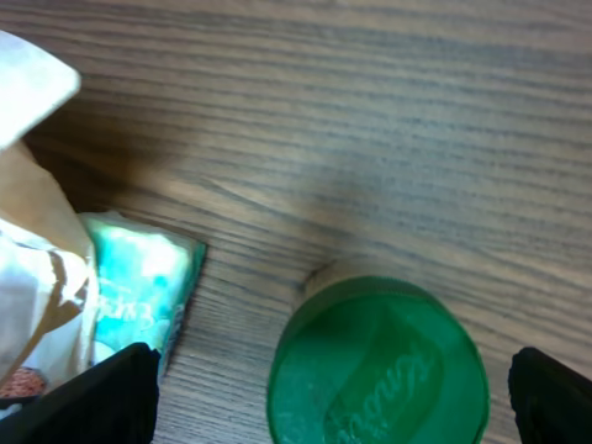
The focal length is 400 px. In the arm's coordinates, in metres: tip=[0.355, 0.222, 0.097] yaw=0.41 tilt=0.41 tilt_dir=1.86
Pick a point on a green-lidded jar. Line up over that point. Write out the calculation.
Green-lidded jar: at (379, 381)
Spot straight below the gripper: (340, 346)
Gap right in the image: about 0.010 m
Gap up in the image: about -0.009 m
Image right, in the arm's axes = (cos(yaw), sin(yaw)) = (cos(0.41), sin(0.41)) = (0.917, 0.399)
Image up, in the arm's axes = (-sin(yaw), cos(yaw)) = (-0.399, 0.917)
Move = gap right * image right + gap up * image up = 0.010 * (0.917, 0.399) + (-0.009) * (-0.399, 0.917) = (0.013, -0.004) m
New position = tip + move = (0.355, 0.222) + (0.013, -0.004) = (0.368, 0.218) m
Length of the move = sqrt(0.013^2 + (-0.004)^2) = 0.014 m
Lined up already (within 0.02 m)? 0.014 < 0.02, so yes
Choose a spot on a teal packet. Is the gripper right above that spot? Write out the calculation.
Teal packet: at (148, 258)
Spot straight below the gripper: (340, 346)
Gap right in the image: about -0.078 m
Gap up in the image: about 0.018 m
Image right, in the arm's axes = (cos(yaw), sin(yaw)) = (cos(0.41), sin(0.41)) = (0.917, 0.399)
Image up, in the arm's axes = (-sin(yaw), cos(yaw)) = (-0.399, 0.917)
Move = gap right * image right + gap up * image up = -0.078 * (0.917, 0.399) + 0.018 * (-0.399, 0.917) = (-0.079, -0.015) m
New position = tip + move = (0.355, 0.222) + (-0.079, -0.015) = (0.276, 0.207) m
Length of the move = sqrt((-0.079)^2 + (-0.015)^2) = 0.080 m
Lined up (within 0.02 m)? 0.080 >= 0.02, so no
